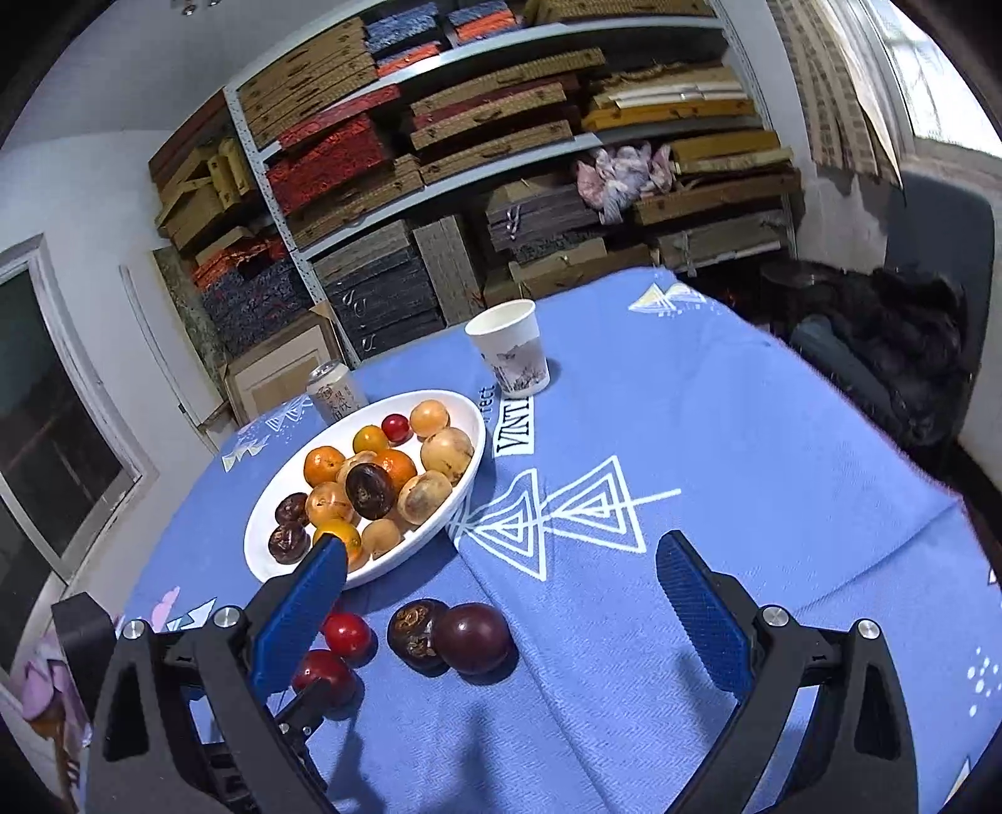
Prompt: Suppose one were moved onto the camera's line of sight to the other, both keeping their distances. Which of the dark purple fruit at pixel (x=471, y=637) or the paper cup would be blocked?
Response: The paper cup.

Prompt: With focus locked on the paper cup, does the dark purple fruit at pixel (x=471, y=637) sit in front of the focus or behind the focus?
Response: In front of the focus.

